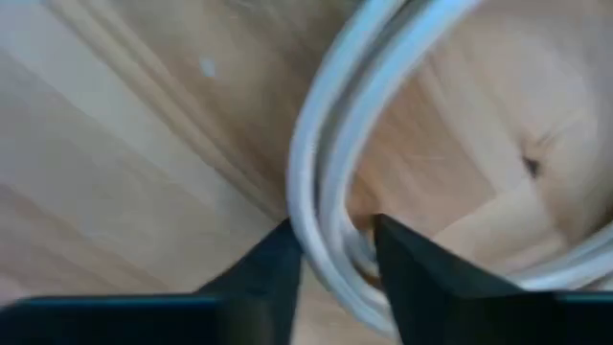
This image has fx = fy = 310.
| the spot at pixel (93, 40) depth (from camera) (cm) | 7.4 |
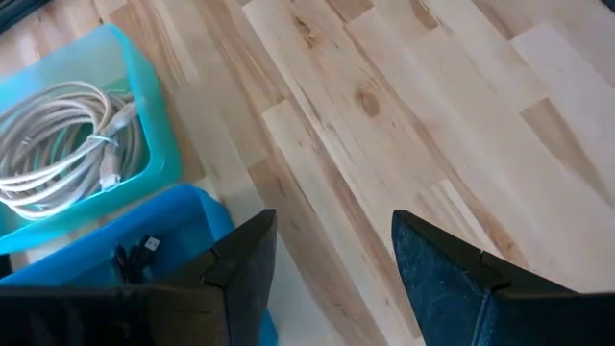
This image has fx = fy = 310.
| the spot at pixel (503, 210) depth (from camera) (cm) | 29.9 |
